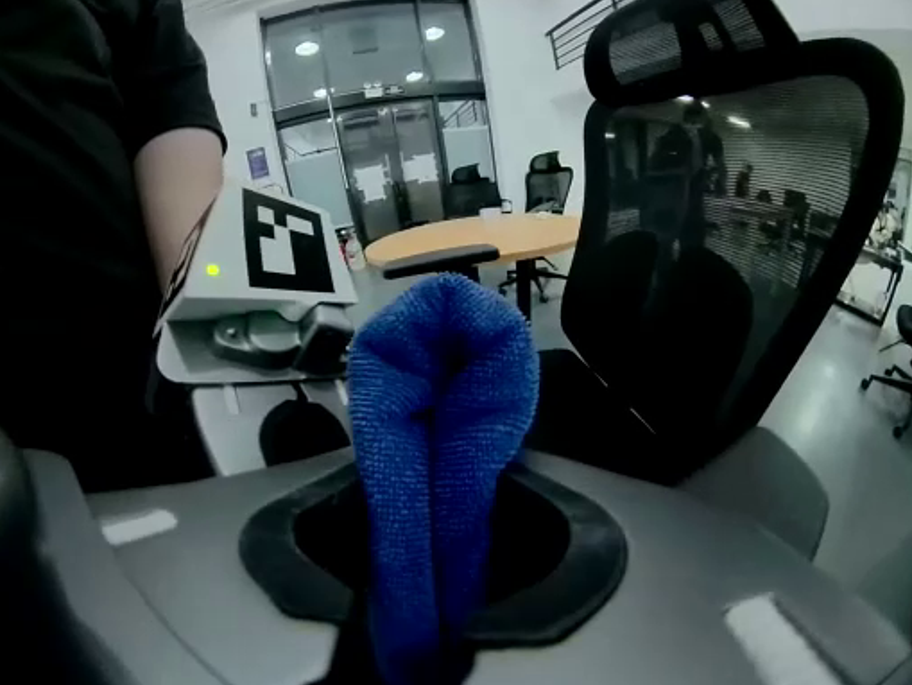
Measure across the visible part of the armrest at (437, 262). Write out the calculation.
Actual span ~ 23.2 cm
Edges: (385, 271), (498, 252)
Span in the image = sqrt((498 - 385)**2 + (271 - 252)**2) = 115 px
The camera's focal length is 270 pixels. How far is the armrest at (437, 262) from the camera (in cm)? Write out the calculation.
Depth = focal length * actual span / span in the image = 270 * 23.2 / 115 = 54.5 cm
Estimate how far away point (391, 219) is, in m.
4.463
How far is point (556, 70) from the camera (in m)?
3.672
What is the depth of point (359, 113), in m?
3.702
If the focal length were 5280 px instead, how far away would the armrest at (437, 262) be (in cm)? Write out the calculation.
Depth = focal length * actual span / span in the image = 5280 * 23.2 / 115 = 1065.2 cm
